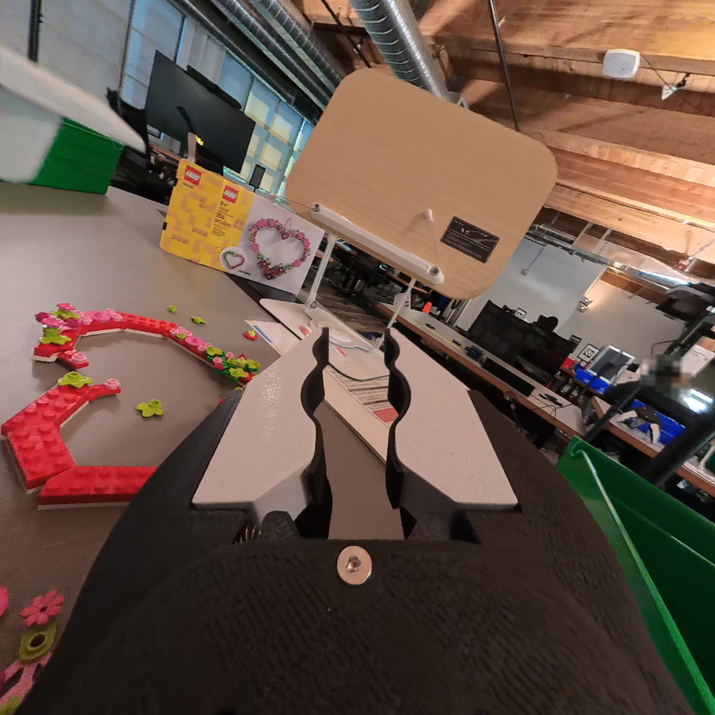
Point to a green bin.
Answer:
[638, 542]

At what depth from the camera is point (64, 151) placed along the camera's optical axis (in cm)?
47.9

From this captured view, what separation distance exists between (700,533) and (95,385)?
447mm

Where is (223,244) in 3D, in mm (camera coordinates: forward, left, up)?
(507, 226, 192)

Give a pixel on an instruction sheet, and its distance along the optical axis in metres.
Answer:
(367, 398), 0.367 metres

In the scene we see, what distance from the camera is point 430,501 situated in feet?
0.219

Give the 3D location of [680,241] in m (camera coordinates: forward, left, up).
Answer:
(4.690, -5.051, 1.808)

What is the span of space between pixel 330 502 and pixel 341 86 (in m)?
0.556

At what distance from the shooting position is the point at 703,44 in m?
2.125

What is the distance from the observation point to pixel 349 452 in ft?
0.869

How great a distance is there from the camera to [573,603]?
47mm

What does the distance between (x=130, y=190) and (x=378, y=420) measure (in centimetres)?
377.0

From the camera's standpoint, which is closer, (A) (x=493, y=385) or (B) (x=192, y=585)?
(B) (x=192, y=585)

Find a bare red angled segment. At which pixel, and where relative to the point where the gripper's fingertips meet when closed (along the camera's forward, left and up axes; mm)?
(50, 445), offset (-6, 150, -56)

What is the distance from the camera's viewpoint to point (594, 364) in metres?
2.897

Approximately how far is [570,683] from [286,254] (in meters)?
0.602

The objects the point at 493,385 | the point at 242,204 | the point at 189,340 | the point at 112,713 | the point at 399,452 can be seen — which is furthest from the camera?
the point at 493,385

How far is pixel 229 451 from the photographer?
7.5cm

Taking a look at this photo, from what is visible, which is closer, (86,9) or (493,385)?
(493,385)

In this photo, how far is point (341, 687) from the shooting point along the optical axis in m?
0.038
